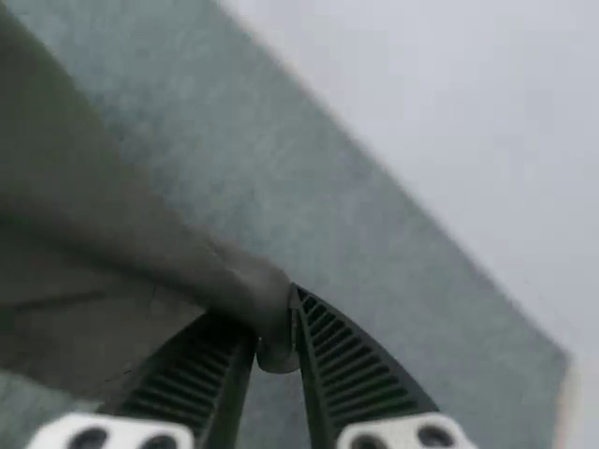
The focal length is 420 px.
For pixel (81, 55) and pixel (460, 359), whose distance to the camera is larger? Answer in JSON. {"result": "pixel (460, 359)"}
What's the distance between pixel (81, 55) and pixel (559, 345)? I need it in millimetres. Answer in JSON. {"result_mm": 728}
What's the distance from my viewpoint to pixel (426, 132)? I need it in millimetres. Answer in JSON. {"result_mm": 511}
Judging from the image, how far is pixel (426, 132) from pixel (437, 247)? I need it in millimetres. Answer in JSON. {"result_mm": 161}
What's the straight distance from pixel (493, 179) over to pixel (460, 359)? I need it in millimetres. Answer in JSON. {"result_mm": 226}
